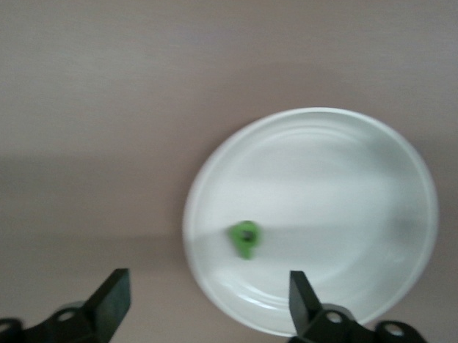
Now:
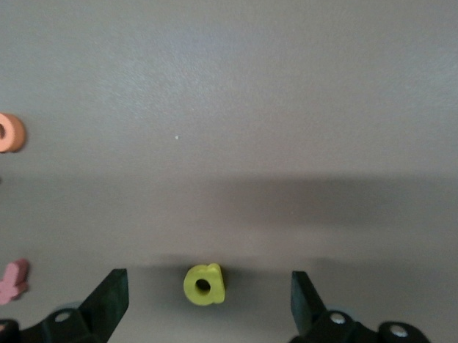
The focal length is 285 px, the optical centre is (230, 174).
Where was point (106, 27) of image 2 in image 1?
out of view
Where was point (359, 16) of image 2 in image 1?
[24, 88]
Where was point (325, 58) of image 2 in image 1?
[9, 117]
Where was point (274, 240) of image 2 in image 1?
[5, 241]
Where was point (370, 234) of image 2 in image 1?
[67, 234]
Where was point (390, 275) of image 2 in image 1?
[87, 259]
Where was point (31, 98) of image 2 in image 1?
out of view
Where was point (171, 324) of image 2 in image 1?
out of view
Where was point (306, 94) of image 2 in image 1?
[2, 143]
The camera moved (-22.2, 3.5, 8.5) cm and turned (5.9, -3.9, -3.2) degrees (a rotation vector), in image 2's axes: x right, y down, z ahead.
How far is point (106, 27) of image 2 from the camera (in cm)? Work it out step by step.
In image 1: out of view, so can't triangulate
Depth by eye: about 17.5 cm
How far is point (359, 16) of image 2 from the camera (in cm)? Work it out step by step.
In image 1: (24, 88)
Lens distortion: small
Corrected for the turn = (24, 88) rotated by (-5.9, 3.9, 3.2) degrees = (61, 112)
Disparity in x = 61 - 359 = -298 px
Pixels from centre = 61 - 230 = -169 px
Depth = (focal length * move right - pixels from centre * move ahead) / disparity = (285 * (-22.2) - (-169) * 8.5) / (-298) = (-6327 - (-1436.5)) / (-298) = -4890.5 / (-298) = 16.4 cm
